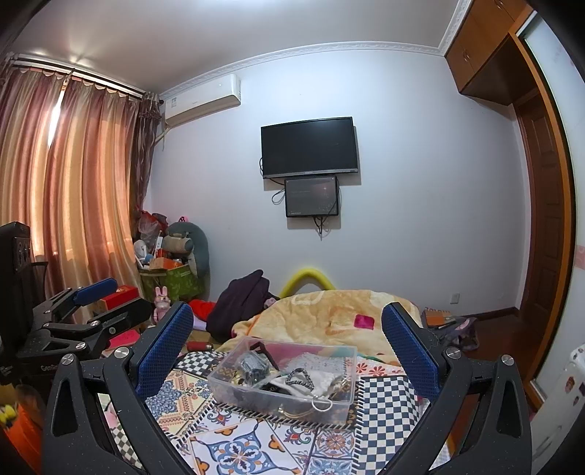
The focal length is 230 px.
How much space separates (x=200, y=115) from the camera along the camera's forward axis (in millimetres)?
1867

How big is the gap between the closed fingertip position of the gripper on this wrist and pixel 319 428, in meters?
0.324

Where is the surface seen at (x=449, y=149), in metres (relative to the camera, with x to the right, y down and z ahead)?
(1.304, -0.741, 1.349)

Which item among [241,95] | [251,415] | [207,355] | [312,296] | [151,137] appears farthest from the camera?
[151,137]

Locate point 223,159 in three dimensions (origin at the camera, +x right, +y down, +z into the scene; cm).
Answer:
(-55.1, -73.4, 186.3)

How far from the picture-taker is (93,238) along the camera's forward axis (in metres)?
1.353

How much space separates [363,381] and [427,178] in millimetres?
1603

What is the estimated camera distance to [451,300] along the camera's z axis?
4.912 feet

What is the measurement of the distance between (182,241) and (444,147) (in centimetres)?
235.4

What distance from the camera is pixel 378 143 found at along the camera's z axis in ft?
4.961

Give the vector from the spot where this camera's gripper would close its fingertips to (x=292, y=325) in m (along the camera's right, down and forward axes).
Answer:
(0.025, 0.315, 0.794)

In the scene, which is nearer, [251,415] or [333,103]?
[251,415]

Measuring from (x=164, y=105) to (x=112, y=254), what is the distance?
172.5 centimetres

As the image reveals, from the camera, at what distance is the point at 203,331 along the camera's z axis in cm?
116.7

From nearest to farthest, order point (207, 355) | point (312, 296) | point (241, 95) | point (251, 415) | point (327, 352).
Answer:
point (251, 415)
point (327, 352)
point (207, 355)
point (312, 296)
point (241, 95)

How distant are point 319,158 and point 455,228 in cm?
121.6

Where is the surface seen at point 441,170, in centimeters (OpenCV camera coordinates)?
(121.8, -56.7, 139.7)

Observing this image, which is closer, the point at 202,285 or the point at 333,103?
the point at 333,103

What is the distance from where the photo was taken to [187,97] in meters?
1.742

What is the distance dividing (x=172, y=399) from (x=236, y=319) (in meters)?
0.650

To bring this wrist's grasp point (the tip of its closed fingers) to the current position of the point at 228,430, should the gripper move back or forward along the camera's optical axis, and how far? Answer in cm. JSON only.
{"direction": "forward", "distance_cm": 15.4}

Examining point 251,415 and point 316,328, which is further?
point 316,328

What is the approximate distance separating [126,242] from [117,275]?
12.24 inches

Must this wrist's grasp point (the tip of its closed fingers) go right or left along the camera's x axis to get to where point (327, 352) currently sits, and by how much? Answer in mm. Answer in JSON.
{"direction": "right", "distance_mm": 86}

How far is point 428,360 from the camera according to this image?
72 millimetres

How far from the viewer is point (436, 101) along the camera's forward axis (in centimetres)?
130.3

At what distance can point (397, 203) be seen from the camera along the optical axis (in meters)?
1.539
